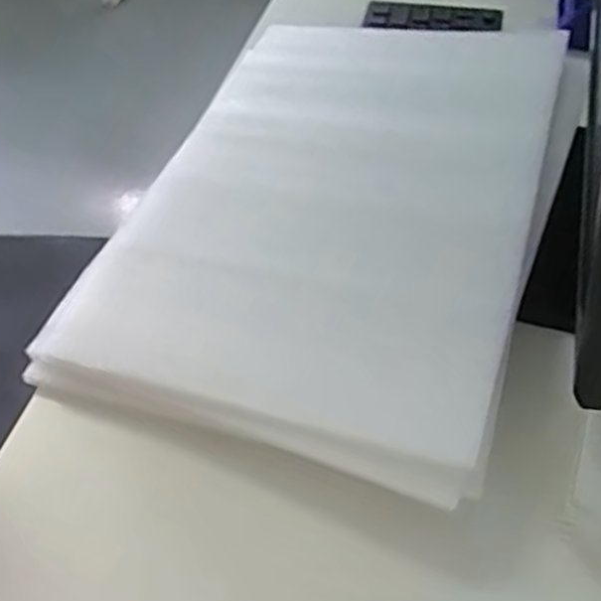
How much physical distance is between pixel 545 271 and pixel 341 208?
0.583 ft

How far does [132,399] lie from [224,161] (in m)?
0.189

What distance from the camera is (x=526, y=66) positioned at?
507 millimetres

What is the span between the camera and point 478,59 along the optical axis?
54.0cm

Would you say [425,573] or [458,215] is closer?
[425,573]

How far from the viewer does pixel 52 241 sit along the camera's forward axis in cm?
95.7

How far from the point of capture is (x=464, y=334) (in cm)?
40.4

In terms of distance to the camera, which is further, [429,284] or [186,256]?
[186,256]

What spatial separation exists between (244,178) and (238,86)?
0.413 ft

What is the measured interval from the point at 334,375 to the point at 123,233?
0.555ft

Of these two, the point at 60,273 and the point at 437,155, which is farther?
the point at 60,273

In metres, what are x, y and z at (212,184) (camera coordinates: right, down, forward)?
(-0.060, -0.079, 0.509)

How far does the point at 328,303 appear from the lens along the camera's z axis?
43.9cm

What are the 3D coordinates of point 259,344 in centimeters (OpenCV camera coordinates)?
(-2.5, 2.6, 44.5)

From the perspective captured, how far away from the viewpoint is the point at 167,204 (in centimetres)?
50.4

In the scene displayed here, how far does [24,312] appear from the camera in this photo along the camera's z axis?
898 millimetres

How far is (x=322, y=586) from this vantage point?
1.379 ft

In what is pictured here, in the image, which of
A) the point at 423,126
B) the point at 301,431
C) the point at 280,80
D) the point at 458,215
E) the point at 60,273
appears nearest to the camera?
the point at 301,431

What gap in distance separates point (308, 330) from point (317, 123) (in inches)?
7.07

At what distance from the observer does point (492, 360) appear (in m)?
0.400

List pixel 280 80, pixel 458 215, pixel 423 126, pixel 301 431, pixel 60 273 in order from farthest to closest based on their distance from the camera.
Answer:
1. pixel 60 273
2. pixel 280 80
3. pixel 423 126
4. pixel 458 215
5. pixel 301 431

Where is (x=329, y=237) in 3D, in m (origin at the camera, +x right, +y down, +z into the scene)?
(0.018, -0.039, 0.465)

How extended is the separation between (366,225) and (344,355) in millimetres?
91
